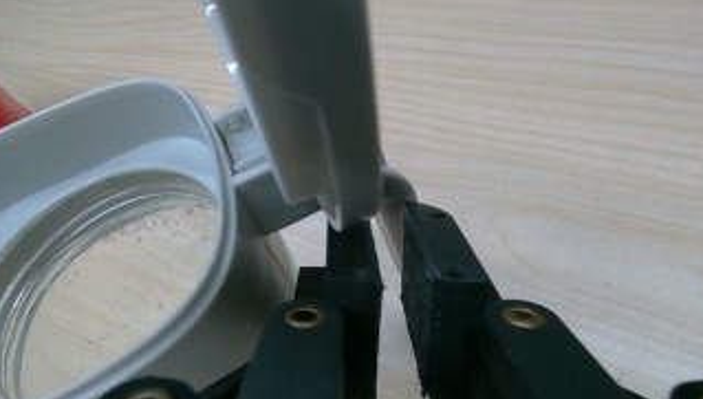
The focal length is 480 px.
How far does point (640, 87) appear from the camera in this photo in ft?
0.710

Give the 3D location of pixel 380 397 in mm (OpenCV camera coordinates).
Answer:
(9, 66, 156)

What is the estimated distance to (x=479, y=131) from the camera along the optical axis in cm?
22.0

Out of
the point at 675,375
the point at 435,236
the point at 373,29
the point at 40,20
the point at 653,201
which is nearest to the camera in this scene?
the point at 435,236

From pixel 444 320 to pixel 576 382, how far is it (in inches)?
0.89

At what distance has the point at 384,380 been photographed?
160 mm

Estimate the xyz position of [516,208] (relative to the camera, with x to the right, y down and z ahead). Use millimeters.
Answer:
(65, 4, 191)

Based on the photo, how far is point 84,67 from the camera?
33.5cm

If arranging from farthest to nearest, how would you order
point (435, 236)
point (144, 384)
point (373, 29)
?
point (373, 29), point (435, 236), point (144, 384)

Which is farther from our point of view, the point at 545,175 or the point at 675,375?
the point at 545,175

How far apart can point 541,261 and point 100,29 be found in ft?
1.172

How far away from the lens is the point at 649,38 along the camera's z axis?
23.4 cm

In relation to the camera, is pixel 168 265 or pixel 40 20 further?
pixel 40 20

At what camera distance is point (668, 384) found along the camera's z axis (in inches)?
5.59

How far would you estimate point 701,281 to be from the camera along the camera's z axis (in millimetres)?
158

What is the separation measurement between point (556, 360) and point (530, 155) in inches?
6.20

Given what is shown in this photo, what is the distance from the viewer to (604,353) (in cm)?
15.1

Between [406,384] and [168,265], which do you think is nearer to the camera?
[406,384]

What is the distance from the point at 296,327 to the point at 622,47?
0.236 meters

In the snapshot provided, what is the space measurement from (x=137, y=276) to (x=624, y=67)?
242mm

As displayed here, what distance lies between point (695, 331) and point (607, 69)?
12.9cm

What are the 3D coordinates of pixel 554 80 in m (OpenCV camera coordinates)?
(0.096, -0.057, 0.230)

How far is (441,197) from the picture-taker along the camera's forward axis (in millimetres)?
202
